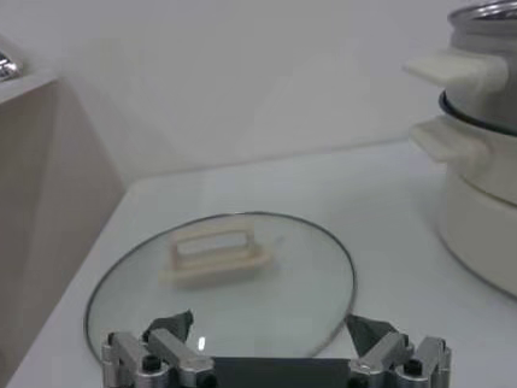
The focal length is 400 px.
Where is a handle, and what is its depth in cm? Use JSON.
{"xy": [469, 71], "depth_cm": 27.4}
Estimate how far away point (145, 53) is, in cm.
61.8
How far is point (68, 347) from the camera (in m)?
0.377
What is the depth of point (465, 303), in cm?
35.0
